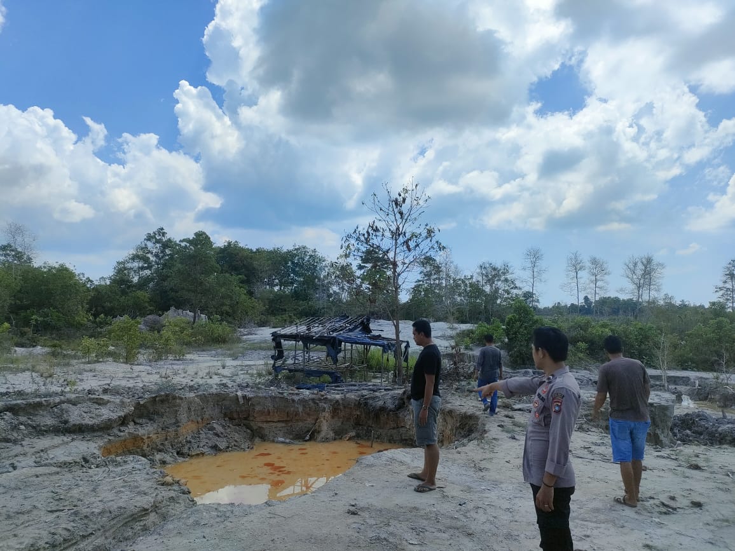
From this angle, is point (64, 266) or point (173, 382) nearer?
point (173, 382)

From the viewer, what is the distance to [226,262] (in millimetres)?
45906

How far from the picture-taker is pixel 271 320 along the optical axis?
36.6m

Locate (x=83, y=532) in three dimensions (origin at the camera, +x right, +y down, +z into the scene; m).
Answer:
(-2.42, 2.20, 3.87)

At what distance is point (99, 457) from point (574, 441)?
7.11 meters

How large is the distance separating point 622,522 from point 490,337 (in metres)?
5.11

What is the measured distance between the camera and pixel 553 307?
4112 centimetres

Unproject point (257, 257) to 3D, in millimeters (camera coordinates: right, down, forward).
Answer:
(-11122, -1859, 45719)

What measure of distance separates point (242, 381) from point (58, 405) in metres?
5.32

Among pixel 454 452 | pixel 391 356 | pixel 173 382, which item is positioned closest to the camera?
pixel 454 452

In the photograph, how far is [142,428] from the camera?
8016 mm

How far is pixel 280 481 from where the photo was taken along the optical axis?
717 cm

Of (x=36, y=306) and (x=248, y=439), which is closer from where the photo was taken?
(x=248, y=439)

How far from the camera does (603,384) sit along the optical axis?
4.66m

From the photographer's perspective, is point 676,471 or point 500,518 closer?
point 500,518

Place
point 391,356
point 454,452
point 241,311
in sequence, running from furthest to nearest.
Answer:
1. point 241,311
2. point 391,356
3. point 454,452

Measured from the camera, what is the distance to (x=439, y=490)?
4816 millimetres

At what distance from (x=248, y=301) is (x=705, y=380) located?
29.0m

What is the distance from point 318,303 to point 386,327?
1507 cm

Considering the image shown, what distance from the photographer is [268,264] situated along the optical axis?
150 ft

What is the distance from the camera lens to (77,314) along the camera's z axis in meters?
27.4

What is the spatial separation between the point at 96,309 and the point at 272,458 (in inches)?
1321

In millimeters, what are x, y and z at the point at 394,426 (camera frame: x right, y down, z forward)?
(566, 3154, 9492)
